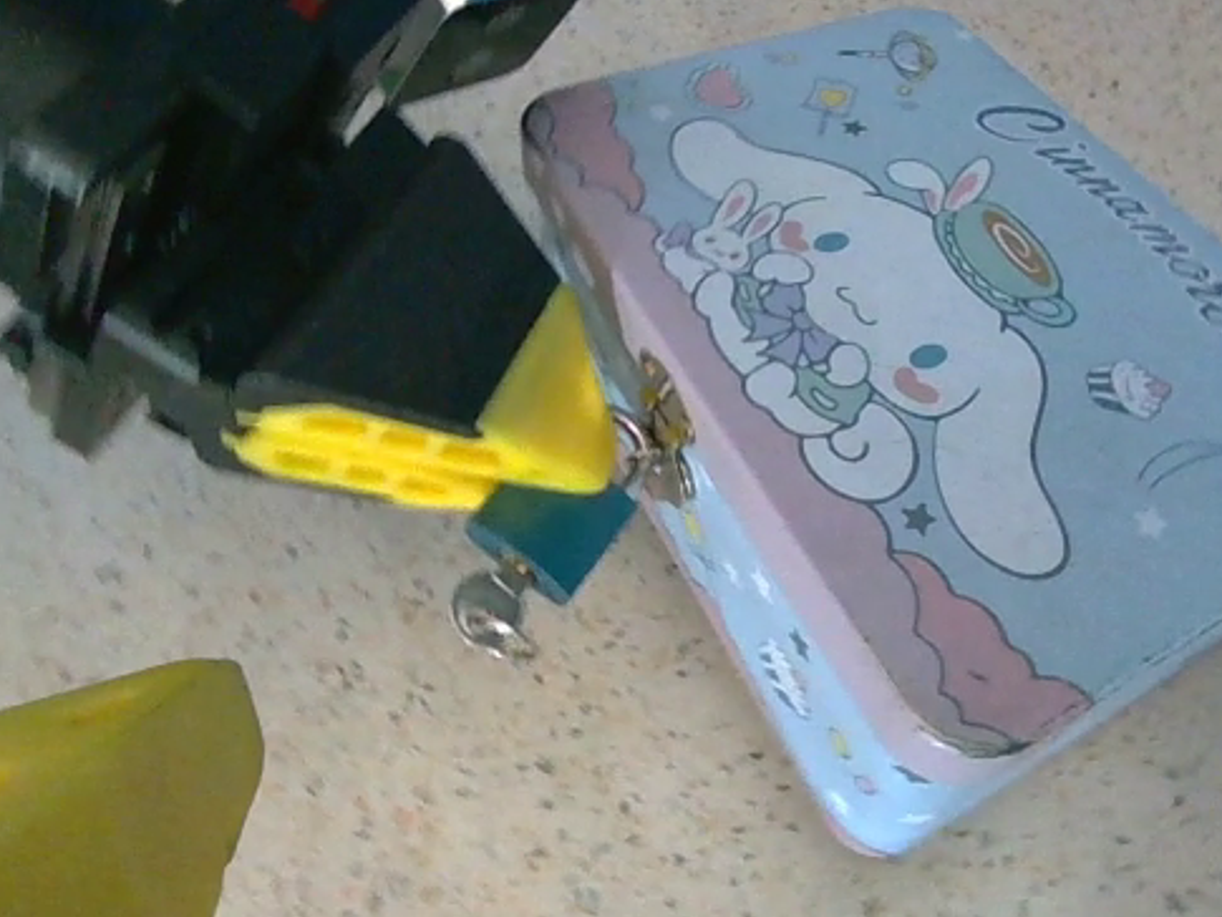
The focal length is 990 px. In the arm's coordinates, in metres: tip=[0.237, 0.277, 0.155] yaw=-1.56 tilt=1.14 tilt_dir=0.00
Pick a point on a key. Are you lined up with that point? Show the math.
Key: at (495, 610)
Going straight down, the gripper lands: below the image
Offset right in the image ≈ -0.046 m
Offset up in the image ≈ 0.045 m
Image right, in the arm's axes = (cos(yaw), sin(yaw)) = (cos(-1.56), sin(-1.56)) = (0.011, -1.000)
Image up, in the arm's axes = (-sin(yaw), cos(yaw)) = (1.000, 0.011)
Move = offset right × image right + offset up × image up = -0.046 × (0.011, -1.000) + 0.045 × (1.000, 0.011) = (0.044, 0.046) m
Target = tip + move = (0.237, 0.277) + (0.044, 0.046) = (0.281, 0.323) m
Distance to move = √(0.044² + 0.046²) = 0.064 m
Lined up (within 0.02 m)? 0.064 ≥ 0.02, so no
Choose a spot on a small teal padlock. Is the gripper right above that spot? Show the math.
Small teal padlock: at (545, 530)
Going straight down, the gripper lands: below the image
Offset right in the image ≈ -0.036 m
Offset up in the image ≈ 0.058 m
Image right, in the arm's axes = (cos(yaw), sin(yaw)) = (cos(-1.56), sin(-1.56)) = (0.011, -1.000)
Image up, in the arm's axes = (-sin(yaw), cos(yaw)) = (1.000, 0.011)
Move = offset right × image right + offset up × image up = -0.036 × (0.011, -1.000) + 0.058 × (1.000, 0.011) = (0.058, 0.037) m
Target = tip + move = (0.237, 0.277) + (0.058, 0.037) = (0.295, 0.314) m
Distance to move = √(0.058² + 0.037²) = 0.069 m
Lined up (within 0.02 m)? 0.069 ≥ 0.02, so no
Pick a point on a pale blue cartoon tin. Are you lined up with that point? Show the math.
Pale blue cartoon tin: at (1029, 384)
Going straight down, the gripper lands: below the image
Offset right in the image ≈ 0.058 m
Offset up in the image ≈ 0.086 m
Image right, in the arm's axes = (cos(yaw), sin(yaw)) = (cos(-1.56), sin(-1.56)) = (0.011, -1.000)
Image up, in the arm's axes = (-sin(yaw), cos(yaw)) = (1.000, 0.011)
Move = offset right × image right + offset up × image up = 0.058 × (0.011, -1.000) + 0.086 × (1.000, 0.011) = (0.087, -0.057) m
Target = tip + move = (0.237, 0.277) + (0.087, -0.057) = (0.324, 0.220) m
Distance to move = √(0.087² + (-0.057)²) = 0.104 m
Lined up (within 0.02 m)? 0.104 ≥ 0.02, so no
